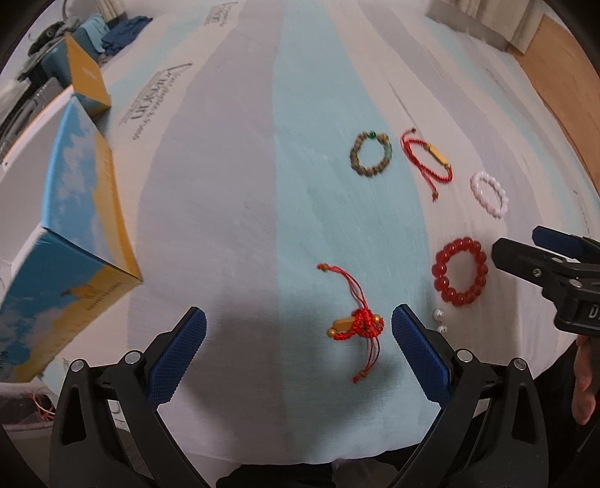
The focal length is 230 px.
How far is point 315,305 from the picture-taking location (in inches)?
7.04

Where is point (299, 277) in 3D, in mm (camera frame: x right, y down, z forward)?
(0, 24, 186)

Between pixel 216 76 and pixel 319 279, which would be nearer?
pixel 319 279

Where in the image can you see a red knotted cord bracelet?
(356, 323)

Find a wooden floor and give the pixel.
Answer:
[555, 75]

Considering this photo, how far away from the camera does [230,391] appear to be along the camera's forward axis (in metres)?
0.15

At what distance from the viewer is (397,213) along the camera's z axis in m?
0.21

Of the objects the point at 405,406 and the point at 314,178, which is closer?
the point at 405,406

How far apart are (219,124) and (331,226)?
189 mm

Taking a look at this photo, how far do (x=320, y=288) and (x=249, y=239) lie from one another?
7.3 centimetres

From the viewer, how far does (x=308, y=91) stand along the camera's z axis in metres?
0.28

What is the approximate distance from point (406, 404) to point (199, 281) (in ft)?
0.69

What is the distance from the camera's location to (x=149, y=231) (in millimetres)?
193

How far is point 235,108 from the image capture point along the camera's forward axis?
257mm

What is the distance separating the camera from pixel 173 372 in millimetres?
71

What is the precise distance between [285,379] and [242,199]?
0.16m

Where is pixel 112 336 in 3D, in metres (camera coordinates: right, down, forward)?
(-0.180, 0.087, 0.156)

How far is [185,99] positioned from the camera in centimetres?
27.2

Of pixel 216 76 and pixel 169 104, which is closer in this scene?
pixel 169 104
